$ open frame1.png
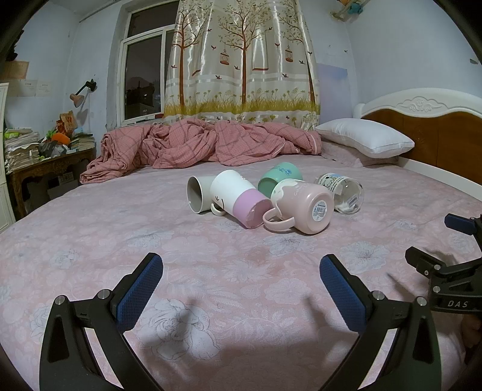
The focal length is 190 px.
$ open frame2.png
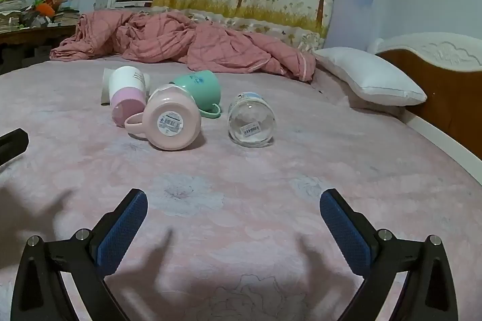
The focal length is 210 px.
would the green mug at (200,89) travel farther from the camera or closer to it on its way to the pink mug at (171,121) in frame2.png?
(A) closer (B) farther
(A) closer

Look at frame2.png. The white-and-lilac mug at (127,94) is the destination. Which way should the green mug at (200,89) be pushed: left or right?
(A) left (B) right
(A) left

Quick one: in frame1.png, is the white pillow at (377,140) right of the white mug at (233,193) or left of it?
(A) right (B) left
(A) right

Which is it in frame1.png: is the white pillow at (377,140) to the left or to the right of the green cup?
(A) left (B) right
(B) right

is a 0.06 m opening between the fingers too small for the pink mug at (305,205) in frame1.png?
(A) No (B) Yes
(B) Yes

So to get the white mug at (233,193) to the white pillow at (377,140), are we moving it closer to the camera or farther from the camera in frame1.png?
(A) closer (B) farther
(B) farther

